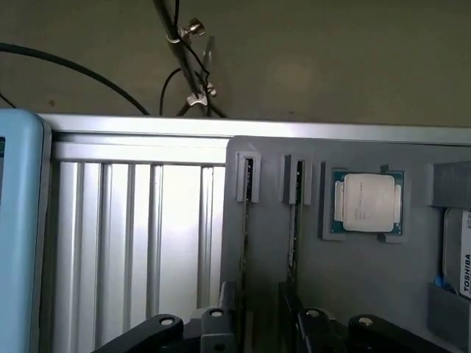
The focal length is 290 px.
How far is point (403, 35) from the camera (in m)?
1.119
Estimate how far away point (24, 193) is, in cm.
19.1
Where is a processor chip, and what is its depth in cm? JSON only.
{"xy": [366, 202], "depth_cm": 20.9}
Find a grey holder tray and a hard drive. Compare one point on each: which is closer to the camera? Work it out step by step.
Grey holder tray: pixel (368, 279), depth ≈ 22.1 cm
Hard drive: pixel (460, 254), depth ≈ 20.0 cm
Depths: 20.0 < 22.1
Closer: hard drive
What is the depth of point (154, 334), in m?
0.082
